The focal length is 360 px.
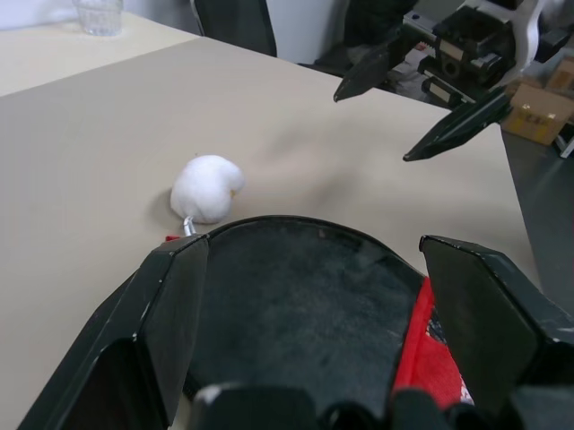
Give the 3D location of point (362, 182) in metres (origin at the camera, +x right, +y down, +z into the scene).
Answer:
(0.079, -0.035, 0.366)

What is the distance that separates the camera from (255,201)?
0.31 metres

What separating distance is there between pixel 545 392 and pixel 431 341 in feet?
0.58

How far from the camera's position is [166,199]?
29.1cm

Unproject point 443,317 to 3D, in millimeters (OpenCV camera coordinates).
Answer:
(40, 26, 89)

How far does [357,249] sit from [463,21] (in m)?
0.17

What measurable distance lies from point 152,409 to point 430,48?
0.864ft

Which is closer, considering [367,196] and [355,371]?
[355,371]

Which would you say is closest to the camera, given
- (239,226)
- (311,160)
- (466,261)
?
(466,261)

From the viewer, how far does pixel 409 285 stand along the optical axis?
10.04 inches

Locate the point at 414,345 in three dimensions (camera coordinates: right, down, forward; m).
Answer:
(0.077, 0.078, 0.212)

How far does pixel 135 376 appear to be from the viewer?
0.200ft

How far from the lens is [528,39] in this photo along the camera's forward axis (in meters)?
0.20

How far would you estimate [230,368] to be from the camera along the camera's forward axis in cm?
19.2

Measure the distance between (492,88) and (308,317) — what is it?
187mm

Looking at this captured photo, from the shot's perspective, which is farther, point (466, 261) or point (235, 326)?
point (235, 326)

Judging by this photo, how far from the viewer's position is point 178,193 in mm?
272

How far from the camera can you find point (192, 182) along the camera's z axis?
272mm

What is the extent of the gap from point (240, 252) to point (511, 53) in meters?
0.22

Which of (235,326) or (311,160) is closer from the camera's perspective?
(235,326)

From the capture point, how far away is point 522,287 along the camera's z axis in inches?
2.64

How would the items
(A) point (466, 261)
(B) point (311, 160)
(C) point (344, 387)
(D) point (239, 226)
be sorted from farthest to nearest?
(B) point (311, 160)
(D) point (239, 226)
(C) point (344, 387)
(A) point (466, 261)
